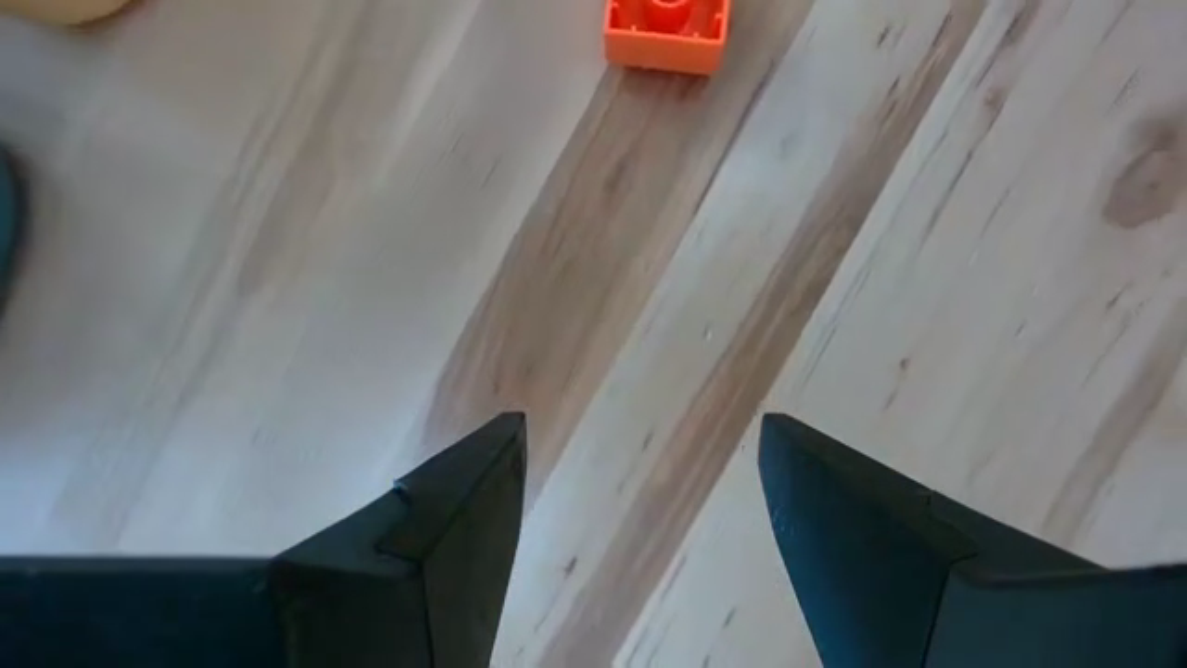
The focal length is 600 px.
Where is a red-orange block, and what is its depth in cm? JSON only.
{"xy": [664, 34], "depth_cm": 16.2}
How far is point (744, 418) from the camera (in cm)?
17.8
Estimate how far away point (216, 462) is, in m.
0.187
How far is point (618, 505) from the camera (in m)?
0.181
